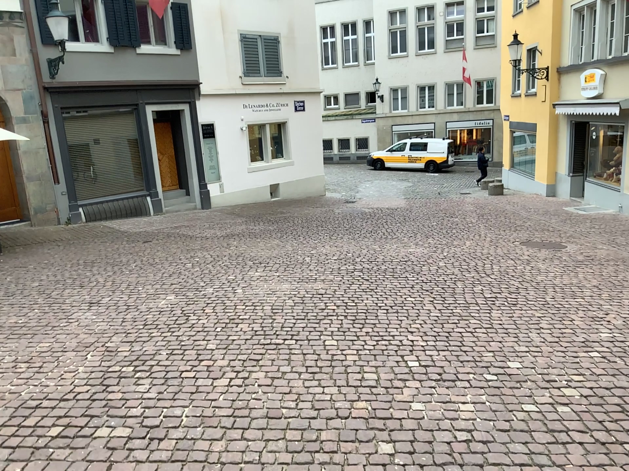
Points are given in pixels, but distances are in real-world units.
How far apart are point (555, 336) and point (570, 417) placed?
155 centimetres

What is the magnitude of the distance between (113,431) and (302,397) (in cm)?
112

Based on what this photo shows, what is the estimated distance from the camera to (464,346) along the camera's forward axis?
167 inches

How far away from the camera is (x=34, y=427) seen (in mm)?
2898

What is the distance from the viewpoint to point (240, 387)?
11.3 feet

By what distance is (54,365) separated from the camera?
3791mm

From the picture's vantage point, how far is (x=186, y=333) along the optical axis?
4543mm

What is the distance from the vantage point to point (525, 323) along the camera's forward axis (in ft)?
15.9

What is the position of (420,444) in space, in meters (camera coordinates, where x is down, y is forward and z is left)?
(1.10, 2.76, -0.59)

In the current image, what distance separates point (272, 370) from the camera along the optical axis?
3725 mm

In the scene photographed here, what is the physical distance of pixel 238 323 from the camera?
483 centimetres

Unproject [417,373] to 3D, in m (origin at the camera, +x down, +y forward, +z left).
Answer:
(0.97, 3.68, -0.76)

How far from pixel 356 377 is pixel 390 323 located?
1364mm

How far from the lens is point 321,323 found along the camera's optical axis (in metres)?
4.85

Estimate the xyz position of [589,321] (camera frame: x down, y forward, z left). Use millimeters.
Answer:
(794, 4848, -2598)

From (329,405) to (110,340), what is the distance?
6.94ft
